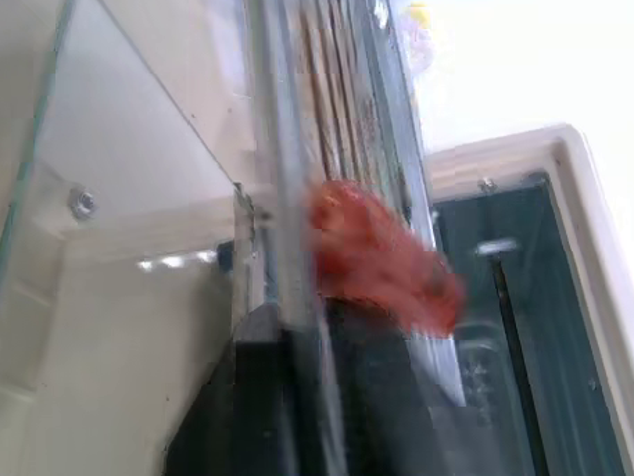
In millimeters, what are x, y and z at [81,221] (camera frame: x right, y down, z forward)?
(-100, -7, 225)

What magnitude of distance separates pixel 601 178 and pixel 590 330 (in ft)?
0.21

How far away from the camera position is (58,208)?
8.37 inches

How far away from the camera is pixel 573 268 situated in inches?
9.25

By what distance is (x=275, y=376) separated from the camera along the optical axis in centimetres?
6.4

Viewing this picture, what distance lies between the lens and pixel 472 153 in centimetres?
27.7

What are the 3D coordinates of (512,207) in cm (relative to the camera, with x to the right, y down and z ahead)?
(9.3, -1.4, 27.3)

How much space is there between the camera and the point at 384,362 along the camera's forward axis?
0.07 meters

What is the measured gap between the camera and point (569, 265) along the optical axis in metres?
0.24

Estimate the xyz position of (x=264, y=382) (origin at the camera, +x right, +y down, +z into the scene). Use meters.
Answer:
(-0.006, 0.017, 0.064)

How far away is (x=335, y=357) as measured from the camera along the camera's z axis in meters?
0.07

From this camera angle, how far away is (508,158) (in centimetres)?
27.0

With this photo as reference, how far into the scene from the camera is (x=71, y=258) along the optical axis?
0.21 m
